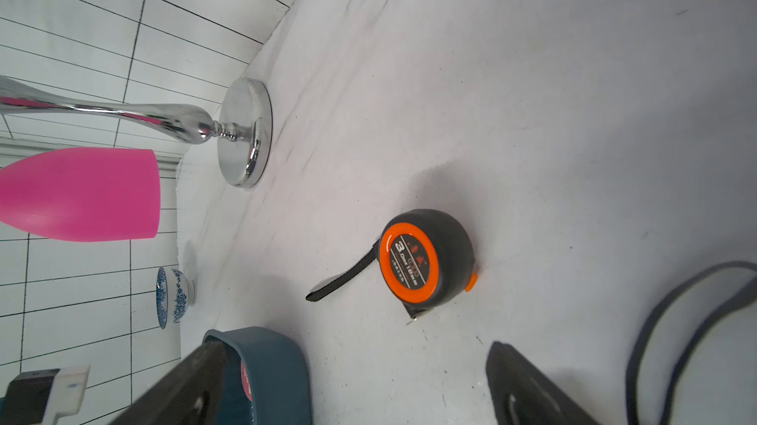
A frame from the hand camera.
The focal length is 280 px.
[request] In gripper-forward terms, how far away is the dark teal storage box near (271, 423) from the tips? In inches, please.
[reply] 3.3 in.
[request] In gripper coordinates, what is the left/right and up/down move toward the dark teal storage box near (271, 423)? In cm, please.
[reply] Left 7.7 cm, then down 20.1 cm.
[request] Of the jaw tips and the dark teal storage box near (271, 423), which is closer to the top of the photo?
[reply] The jaw tips.
